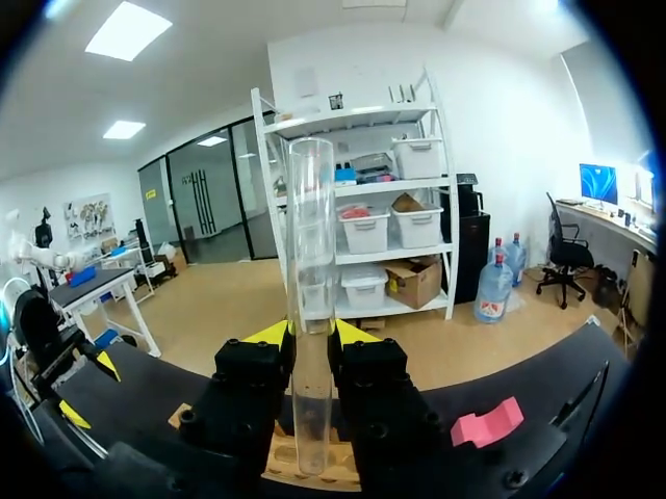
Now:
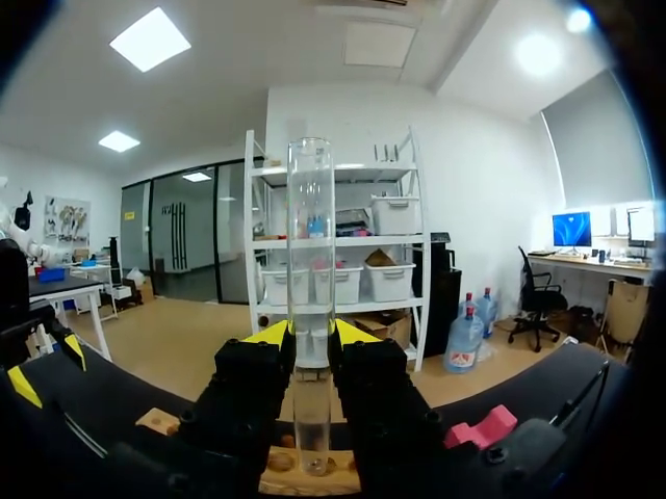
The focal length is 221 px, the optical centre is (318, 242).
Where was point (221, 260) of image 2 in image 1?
[248, 217]
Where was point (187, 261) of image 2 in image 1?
[215, 224]
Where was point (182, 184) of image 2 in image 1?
[198, 151]
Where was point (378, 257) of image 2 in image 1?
[404, 201]
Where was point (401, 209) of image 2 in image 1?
[423, 151]
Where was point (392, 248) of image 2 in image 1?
[419, 192]
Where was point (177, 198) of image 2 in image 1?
[195, 165]
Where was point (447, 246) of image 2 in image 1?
[475, 188]
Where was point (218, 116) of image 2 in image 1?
[220, 80]
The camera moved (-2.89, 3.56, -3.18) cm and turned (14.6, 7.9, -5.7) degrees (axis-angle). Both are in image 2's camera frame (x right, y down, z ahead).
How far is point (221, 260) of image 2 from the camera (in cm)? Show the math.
Match in image 1: (248, 217)
Lens distortion: too large to triangulate
Depth: about 324.8 cm
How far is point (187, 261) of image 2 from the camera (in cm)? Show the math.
Match in image 1: (215, 224)
Lens distortion: too large to triangulate
Depth: about 326.4 cm
